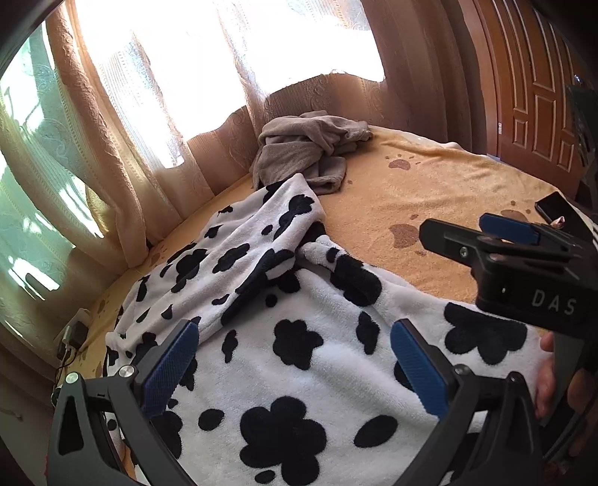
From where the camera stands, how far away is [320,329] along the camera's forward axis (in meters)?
0.203

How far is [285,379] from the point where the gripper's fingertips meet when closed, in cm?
9.1

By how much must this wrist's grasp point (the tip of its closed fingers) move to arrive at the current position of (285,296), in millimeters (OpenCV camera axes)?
(-9, 10, 113)

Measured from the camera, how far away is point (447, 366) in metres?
0.063

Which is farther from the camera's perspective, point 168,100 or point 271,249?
point 168,100

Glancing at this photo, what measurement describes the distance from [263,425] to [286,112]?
1.958ft

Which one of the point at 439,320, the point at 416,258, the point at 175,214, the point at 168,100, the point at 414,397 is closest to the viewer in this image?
the point at 414,397

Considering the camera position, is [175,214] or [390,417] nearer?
[390,417]

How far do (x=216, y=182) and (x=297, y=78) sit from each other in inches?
13.16

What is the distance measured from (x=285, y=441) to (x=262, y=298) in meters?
0.155

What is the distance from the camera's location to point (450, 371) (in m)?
0.060

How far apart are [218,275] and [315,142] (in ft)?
0.905

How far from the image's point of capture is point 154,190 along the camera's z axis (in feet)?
1.403

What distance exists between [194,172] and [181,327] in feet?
1.447

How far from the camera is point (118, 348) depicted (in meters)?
0.264

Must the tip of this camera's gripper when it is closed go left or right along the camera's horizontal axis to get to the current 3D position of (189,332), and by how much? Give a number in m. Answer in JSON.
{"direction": "left", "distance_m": 0.049}

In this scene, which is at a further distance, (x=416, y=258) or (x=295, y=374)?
(x=416, y=258)

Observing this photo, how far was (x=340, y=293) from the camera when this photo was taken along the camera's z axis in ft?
0.696

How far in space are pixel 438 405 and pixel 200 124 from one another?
55.1cm

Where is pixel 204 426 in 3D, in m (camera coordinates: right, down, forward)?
(-0.089, 0.170, 0.167)

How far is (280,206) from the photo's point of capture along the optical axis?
1.083 feet

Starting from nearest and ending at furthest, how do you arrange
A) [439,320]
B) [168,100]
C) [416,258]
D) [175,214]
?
[439,320] → [416,258] → [168,100] → [175,214]

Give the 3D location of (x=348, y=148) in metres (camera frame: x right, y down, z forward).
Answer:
(0.110, -0.213, 0.414)

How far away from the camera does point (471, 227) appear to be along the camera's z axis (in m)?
0.211

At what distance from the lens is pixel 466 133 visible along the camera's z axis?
0.605 meters

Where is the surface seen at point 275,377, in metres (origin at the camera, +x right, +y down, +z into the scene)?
(-0.017, 0.110, 0.186)

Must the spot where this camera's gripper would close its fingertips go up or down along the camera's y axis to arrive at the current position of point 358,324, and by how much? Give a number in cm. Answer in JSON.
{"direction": "down", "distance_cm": 2.4}
